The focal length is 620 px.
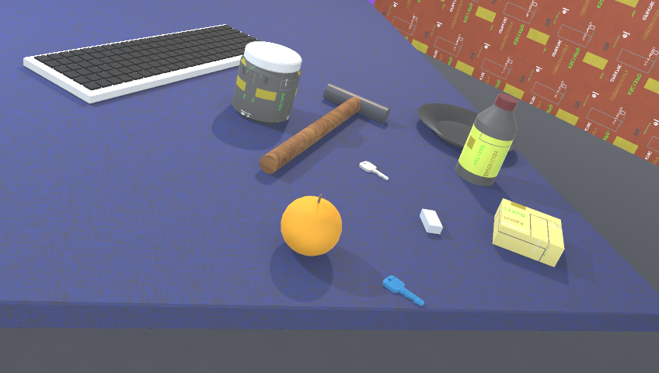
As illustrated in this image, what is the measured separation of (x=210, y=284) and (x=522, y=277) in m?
0.370

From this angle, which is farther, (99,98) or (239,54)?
(239,54)

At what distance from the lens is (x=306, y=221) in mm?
614

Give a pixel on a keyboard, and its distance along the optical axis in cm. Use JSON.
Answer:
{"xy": [141, 62], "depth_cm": 92.1}

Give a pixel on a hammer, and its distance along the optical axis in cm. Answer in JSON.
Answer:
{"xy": [323, 126], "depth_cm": 88.2}

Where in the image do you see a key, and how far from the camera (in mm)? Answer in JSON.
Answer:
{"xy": [400, 288], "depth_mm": 636}

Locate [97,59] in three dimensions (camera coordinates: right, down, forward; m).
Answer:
(-0.336, -0.184, 0.895)

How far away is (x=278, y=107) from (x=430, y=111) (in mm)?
317

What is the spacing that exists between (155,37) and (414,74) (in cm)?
53.0

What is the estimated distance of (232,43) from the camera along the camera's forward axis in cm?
109.9

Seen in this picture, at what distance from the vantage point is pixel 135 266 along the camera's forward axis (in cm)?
56.5

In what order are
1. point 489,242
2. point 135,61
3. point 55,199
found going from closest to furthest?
point 55,199, point 489,242, point 135,61

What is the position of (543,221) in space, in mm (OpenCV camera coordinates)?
(275, 44, 793)

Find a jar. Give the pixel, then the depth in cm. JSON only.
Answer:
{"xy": [266, 82], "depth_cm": 85.3}

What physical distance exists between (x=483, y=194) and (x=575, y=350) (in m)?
1.020

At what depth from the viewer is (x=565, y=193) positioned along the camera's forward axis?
257.7 cm

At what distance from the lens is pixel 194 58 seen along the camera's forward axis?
0.992 m

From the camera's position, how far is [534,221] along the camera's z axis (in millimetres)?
787

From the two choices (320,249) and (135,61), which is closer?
(320,249)

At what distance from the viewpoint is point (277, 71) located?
2.787 feet

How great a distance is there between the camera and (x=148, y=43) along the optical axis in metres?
0.991
